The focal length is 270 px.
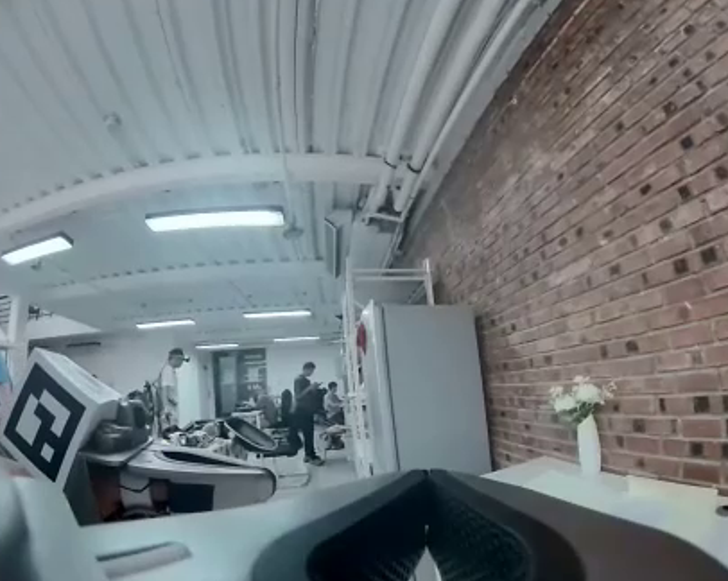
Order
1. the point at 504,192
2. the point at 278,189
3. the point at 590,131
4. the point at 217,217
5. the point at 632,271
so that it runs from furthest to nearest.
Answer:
the point at 278,189 > the point at 217,217 > the point at 504,192 > the point at 590,131 > the point at 632,271

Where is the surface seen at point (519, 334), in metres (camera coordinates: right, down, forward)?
(0.683, 0.179, 1.057)

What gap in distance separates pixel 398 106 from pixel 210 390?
14.976ft

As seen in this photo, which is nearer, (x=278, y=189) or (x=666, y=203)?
(x=666, y=203)

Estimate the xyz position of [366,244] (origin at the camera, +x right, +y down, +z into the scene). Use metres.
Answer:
(0.022, -0.481, 2.912)

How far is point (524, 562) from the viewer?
0.034m

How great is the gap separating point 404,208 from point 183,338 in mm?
4181

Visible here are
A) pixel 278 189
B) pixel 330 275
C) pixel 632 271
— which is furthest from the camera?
pixel 330 275

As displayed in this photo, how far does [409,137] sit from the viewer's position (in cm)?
168.3

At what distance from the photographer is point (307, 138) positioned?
2.054 meters

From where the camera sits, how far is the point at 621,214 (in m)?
0.581

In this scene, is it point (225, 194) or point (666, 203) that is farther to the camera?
point (225, 194)

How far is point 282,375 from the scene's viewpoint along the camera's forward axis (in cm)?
411.4

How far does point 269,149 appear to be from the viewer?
6.851ft

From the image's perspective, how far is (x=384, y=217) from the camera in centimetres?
242.4

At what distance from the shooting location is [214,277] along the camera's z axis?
3.705m

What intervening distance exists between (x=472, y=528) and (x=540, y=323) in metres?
1.095

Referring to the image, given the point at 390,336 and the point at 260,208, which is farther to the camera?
the point at 260,208

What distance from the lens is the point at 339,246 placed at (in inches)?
119.20

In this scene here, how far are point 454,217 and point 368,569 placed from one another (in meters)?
1.893

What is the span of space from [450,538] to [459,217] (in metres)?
1.802

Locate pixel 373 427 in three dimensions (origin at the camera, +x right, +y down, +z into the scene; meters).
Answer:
(0.030, 0.736, 1.352)

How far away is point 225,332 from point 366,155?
11.653 ft
